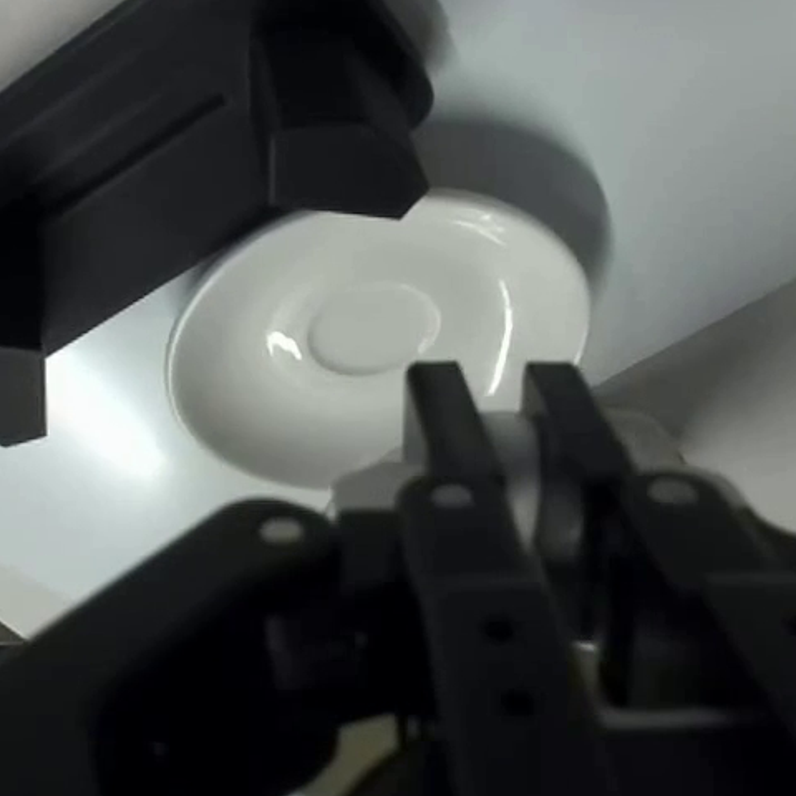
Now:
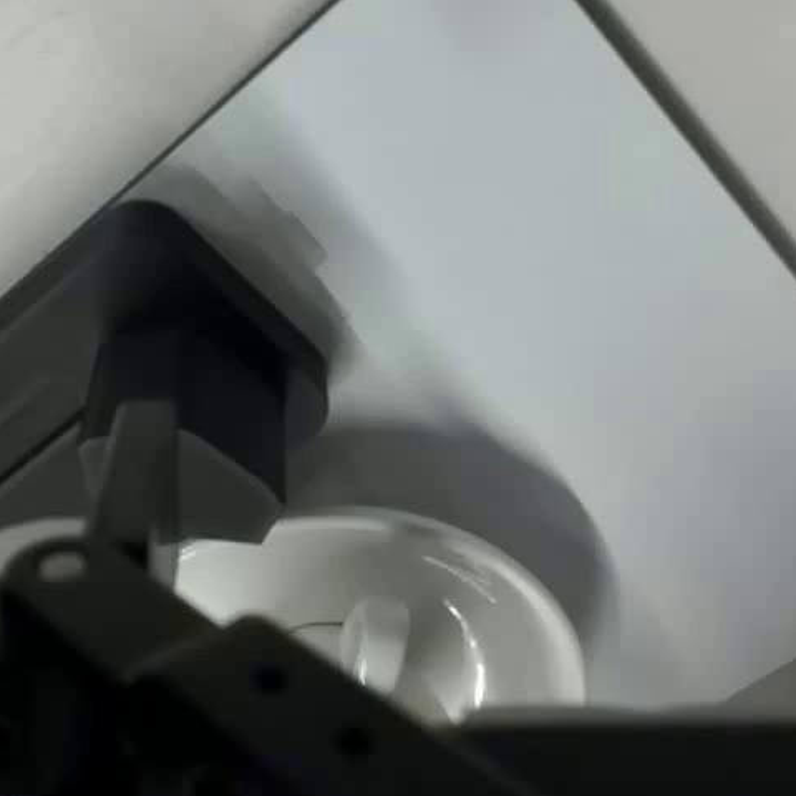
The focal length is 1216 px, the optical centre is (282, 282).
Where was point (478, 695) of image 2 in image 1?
[505, 347]
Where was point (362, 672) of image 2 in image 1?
[414, 323]
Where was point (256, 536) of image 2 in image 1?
[387, 213]
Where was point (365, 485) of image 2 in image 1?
[441, 164]
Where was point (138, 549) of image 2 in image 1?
on the gripper
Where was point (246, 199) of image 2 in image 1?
out of view
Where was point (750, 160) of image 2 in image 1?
out of view
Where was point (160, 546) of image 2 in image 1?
on the gripper
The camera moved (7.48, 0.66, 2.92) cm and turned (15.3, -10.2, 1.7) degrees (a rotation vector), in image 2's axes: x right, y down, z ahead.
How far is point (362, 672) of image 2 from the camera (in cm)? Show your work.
Match in image 1: (414, 323)
Lens distortion: small
Corrected for the turn = (414, 323) rotated by (-15.3, 10.2, -1.7) degrees = (659, 660)
Disparity in x = 659 - 362 = 297 px
Pixels from centre = 659 - 282 = 377 px
Depth = (focal length * move right - pixels from centre * move ahead) / disparity = (1216 * 7.48 - 377 * 2.92) / 297 = (9095.68 - 1100.84) / 297 = 7994.84 / 297 = 26.9 cm
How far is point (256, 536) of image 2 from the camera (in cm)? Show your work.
Match in image 1: (387, 213)
Lens distortion: small
Corrected for the turn = (387, 213) rotated by (-15.3, 10.2, -1.7) degrees = (620, 539)
Disparity in x = 620 - 256 = 364 px
Pixels from centre = 620 - 282 = 338 px
Depth = (focal length * move right - pixels from centre * move ahead) / disparity = (1216 * 7.48 - 338 * 2.92) / 364 = (9095.68 - 986.96) / 364 = 8108.72 / 364 = 22.3 cm
